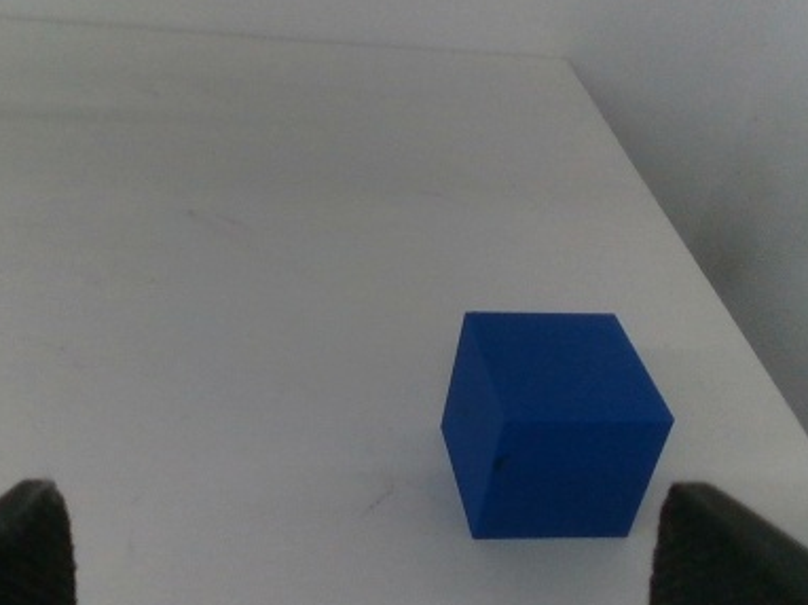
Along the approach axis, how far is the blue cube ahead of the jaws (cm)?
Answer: ~14.2 cm
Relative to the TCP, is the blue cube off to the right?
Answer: yes
